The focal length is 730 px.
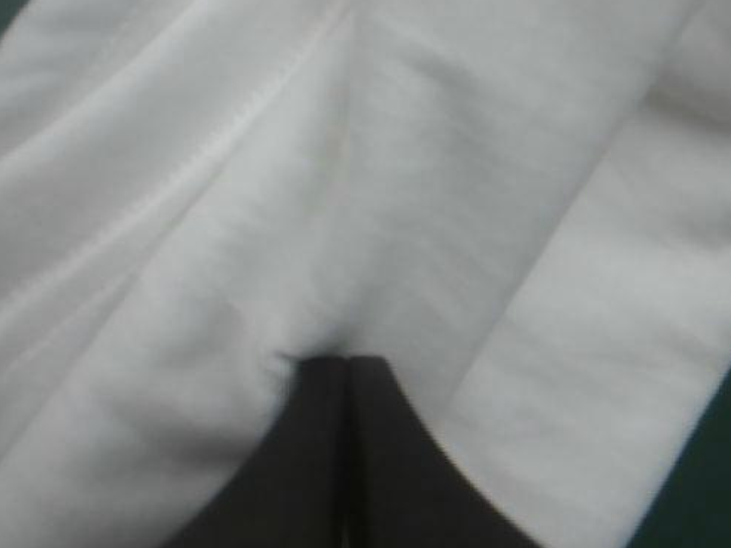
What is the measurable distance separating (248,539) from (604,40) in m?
0.10

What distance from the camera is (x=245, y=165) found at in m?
0.11

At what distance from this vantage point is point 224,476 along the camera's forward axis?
117 millimetres

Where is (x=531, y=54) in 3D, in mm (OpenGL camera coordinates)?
(27, 36, -119)

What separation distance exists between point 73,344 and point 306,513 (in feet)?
0.18

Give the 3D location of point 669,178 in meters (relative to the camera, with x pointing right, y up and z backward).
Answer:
(0.054, 0.017, -0.132)

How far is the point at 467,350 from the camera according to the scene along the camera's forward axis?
0.12 metres

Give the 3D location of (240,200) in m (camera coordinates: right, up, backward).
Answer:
(-0.019, 0.011, -0.112)

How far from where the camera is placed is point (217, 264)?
11.1 centimetres

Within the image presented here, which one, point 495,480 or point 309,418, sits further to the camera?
point 495,480

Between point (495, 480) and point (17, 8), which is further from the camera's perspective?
point (495, 480)

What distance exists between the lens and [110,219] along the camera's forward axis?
11.1cm

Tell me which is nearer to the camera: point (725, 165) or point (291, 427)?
point (291, 427)

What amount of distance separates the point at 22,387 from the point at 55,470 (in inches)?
0.52

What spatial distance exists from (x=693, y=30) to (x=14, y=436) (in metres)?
0.13

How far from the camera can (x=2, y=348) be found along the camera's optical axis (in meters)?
0.11

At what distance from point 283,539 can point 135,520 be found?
5.2 centimetres

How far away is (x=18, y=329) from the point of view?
4.31 inches

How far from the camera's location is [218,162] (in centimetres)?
11.5

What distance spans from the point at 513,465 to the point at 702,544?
50 mm

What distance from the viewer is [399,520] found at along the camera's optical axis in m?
0.07
